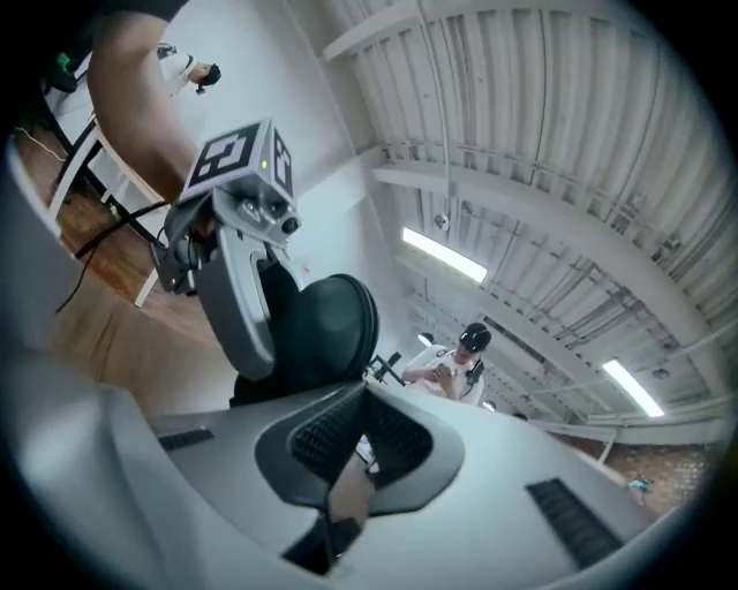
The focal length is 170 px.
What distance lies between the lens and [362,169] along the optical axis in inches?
82.39

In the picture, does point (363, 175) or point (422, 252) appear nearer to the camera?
point (363, 175)

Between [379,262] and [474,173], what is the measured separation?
253.8cm

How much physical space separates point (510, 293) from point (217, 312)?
3125 millimetres

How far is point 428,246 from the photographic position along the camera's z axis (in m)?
2.07

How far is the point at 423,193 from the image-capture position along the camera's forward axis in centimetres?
225.2

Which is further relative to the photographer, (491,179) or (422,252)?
(422,252)

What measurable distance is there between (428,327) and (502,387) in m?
3.12

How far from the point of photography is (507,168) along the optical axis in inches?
45.27

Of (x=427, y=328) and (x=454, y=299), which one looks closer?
(x=454, y=299)

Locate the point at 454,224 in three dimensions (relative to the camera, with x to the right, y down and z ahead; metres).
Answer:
(1.239, -0.964, 2.220)

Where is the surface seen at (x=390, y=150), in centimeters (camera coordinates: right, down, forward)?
(31.8, -197.8, 201.7)

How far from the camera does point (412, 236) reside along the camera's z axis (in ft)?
7.19

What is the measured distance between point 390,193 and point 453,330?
11.963ft

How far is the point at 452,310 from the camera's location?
4174mm

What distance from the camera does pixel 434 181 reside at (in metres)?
1.56

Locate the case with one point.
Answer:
(323, 327)

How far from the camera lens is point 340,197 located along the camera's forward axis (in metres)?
2.15
